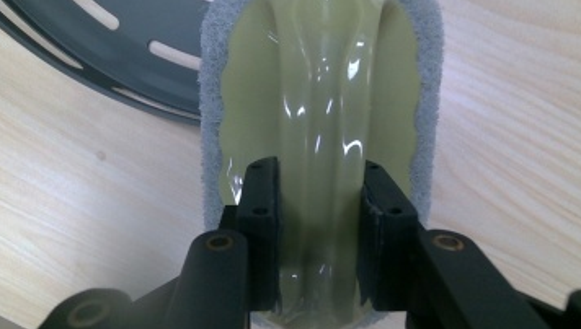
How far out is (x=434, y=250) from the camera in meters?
0.070

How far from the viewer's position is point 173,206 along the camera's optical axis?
23.6 centimetres

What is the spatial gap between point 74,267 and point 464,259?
26.6 centimetres

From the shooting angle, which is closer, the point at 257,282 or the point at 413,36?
the point at 257,282

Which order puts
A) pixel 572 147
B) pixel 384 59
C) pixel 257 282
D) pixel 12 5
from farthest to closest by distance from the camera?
1. pixel 572 147
2. pixel 12 5
3. pixel 384 59
4. pixel 257 282

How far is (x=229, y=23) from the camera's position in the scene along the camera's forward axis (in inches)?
4.06

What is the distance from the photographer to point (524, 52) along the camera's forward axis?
0.697ft

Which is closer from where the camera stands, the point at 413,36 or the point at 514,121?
the point at 413,36

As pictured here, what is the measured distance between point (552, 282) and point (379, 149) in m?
0.216

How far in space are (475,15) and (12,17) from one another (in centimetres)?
28.2

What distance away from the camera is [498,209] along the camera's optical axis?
9.19 inches

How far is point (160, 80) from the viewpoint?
217mm

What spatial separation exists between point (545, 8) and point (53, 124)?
309mm

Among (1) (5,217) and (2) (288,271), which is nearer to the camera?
(2) (288,271)

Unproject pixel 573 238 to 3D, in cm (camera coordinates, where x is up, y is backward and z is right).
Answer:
(-4.9, -23.7, 18.6)

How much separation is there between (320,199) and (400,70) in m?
0.047

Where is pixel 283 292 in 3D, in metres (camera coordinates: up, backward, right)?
(-0.033, -0.092, -0.002)

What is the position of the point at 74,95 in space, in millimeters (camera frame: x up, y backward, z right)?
(45, -222, -139)

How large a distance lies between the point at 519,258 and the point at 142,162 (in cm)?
26.0

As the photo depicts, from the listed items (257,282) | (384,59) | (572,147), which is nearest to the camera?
(257,282)

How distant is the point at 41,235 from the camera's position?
24.3cm

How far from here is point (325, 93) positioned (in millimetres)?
84

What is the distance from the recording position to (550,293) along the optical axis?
247 mm
